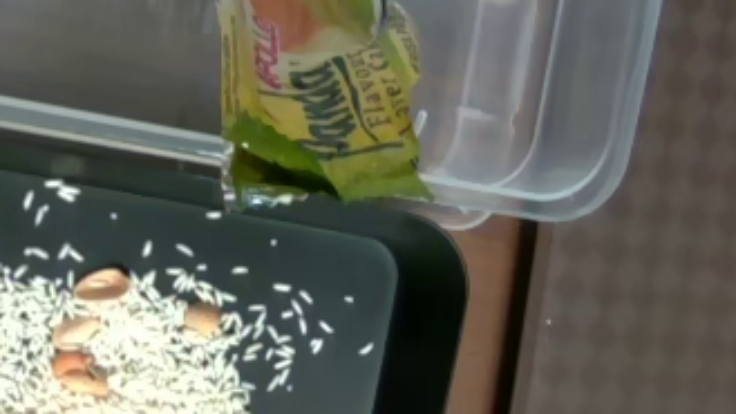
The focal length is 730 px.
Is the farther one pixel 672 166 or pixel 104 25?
pixel 672 166

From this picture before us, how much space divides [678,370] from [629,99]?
174 mm

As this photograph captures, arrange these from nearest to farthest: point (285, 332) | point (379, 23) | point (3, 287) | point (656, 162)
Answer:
1. point (379, 23)
2. point (3, 287)
3. point (285, 332)
4. point (656, 162)

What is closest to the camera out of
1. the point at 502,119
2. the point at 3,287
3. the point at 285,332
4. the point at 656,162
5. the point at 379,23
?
the point at 379,23

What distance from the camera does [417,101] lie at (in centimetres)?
28.6

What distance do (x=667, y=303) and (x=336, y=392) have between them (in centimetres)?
14.7

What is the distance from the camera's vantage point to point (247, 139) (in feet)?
0.49

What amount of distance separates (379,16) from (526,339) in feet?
0.51

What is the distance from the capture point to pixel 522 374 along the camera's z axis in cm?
29.8

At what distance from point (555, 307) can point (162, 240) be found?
16.0 centimetres

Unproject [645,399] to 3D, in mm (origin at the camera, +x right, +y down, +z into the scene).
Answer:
(116, 82, 318)

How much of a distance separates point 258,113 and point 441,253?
115 millimetres

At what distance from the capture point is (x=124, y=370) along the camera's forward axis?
0.25m

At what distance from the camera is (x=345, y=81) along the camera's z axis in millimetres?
177

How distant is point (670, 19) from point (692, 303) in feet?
0.39

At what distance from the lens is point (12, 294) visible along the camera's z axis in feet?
0.78

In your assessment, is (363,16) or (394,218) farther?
(394,218)

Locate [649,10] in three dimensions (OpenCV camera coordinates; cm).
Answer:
(6.9, -4.9, 19.6)

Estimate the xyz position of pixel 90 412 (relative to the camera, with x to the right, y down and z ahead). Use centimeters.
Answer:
(-9.9, 7.3, 24.4)

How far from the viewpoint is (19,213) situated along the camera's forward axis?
0.24m

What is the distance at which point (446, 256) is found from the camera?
253 millimetres

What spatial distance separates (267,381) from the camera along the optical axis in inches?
10.51
